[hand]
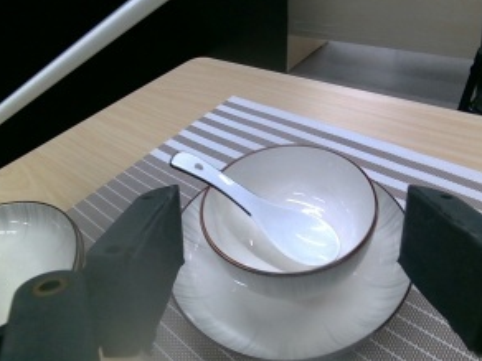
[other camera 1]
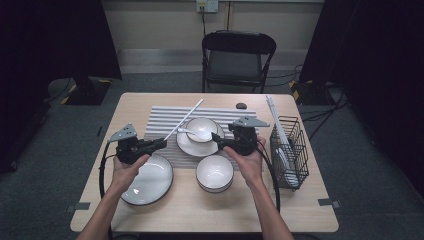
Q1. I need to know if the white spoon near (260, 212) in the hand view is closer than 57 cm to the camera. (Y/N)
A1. Y

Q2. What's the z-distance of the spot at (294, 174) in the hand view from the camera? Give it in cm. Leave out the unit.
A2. 27.6

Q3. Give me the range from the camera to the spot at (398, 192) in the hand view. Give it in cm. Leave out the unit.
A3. 31.8

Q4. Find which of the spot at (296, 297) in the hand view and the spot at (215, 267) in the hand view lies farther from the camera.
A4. spot at (215, 267) in the hand view

